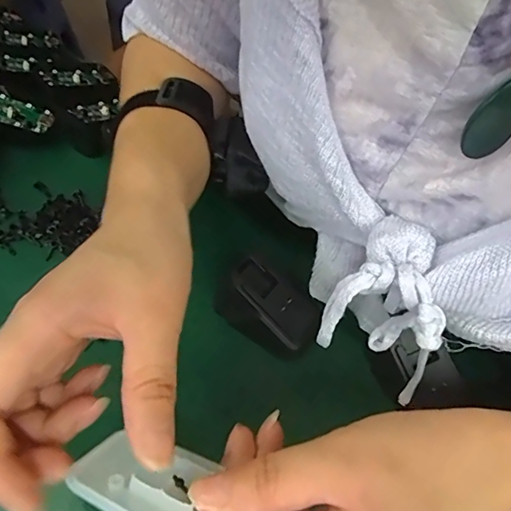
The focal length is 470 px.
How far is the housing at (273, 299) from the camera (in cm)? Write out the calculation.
Endpoints: (225, 274), (311, 343)
Actual span ≈ 7.1 cm
Span in the image = √((311 - 225)² + (343 - 274)²) = 110 px
Depth = focal length · actual span / span in the image = 470 · 7.1 / 110 = 30.3 cm
